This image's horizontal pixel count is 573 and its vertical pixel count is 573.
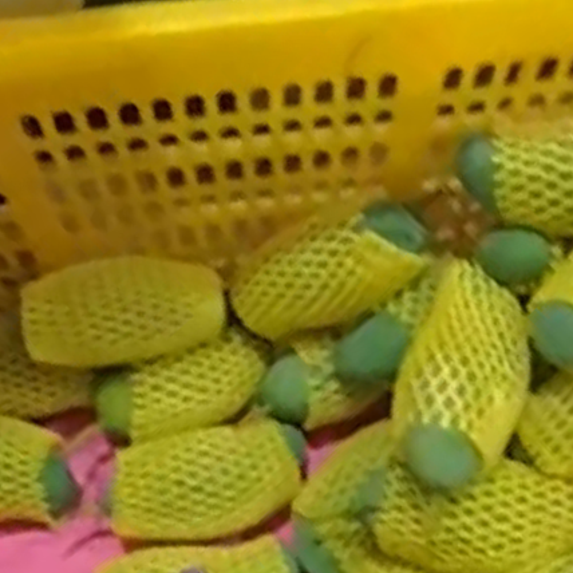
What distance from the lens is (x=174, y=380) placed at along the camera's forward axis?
2.060 ft

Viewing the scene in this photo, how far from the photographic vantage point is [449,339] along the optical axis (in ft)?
1.781

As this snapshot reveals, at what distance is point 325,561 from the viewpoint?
58.9cm

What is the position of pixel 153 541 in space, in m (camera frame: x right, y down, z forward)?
(-0.083, 0.158, 0.604)

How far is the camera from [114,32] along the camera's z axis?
44.4cm

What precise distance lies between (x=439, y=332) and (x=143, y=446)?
0.671 feet

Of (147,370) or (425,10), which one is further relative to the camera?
(147,370)

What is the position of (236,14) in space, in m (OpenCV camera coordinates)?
(-0.023, -0.124, 0.450)

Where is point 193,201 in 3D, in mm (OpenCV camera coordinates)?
(-56, -51, 595)

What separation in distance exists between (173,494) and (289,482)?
0.243 ft

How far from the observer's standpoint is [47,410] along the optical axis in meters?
0.640

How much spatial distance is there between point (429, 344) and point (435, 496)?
0.270 ft

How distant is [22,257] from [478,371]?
0.290 metres

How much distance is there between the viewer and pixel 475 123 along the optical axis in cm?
55.2

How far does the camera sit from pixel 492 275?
0.572 metres

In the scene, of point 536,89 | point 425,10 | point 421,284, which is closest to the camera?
point 425,10

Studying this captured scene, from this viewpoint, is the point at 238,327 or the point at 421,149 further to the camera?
the point at 238,327

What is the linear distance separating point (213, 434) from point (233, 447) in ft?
0.068

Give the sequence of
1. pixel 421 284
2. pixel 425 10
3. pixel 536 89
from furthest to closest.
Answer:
pixel 421 284
pixel 536 89
pixel 425 10

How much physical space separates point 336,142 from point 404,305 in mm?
109

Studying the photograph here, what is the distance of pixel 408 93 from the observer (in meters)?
0.522

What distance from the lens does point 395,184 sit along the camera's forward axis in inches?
23.44

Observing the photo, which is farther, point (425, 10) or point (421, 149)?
point (421, 149)
